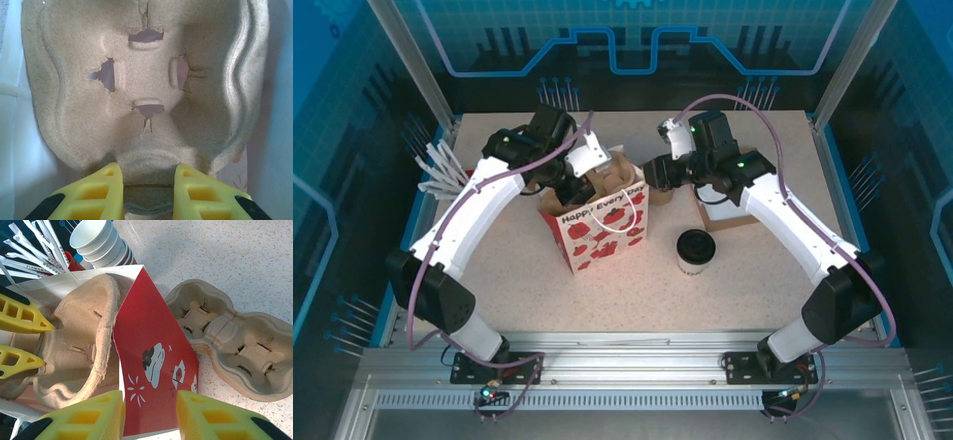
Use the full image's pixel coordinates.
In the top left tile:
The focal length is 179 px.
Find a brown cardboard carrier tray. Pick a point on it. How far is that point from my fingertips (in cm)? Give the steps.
Where the fingertips would meet: pixel (149, 175), depth: about 9.3 cm
Brown cardboard carrier tray: pixel (146, 69), depth: about 11.5 cm
Forward = object depth - fingertip depth = 11.5 - 9.3 = 2.2 cm
Right of the fingertips: about -0.1 cm
Down from the fingertips: about -6.1 cm
Total distance = sqrt(forward^2 + right^2 + down^2) = sqrt(2.2^2 + (-0.1)^2 + (-6.1)^2) = 6.5 cm
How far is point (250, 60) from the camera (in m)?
0.08
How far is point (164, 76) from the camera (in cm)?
11.7
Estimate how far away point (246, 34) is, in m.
0.07
